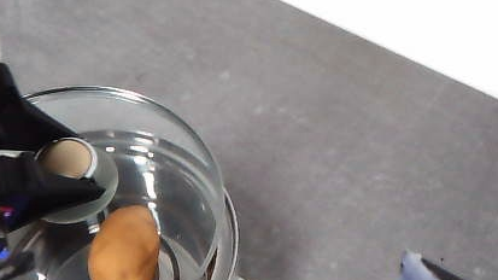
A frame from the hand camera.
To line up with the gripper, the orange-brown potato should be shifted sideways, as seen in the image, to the right.
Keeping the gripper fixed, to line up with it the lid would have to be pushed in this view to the right.
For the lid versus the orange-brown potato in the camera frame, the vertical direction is up.
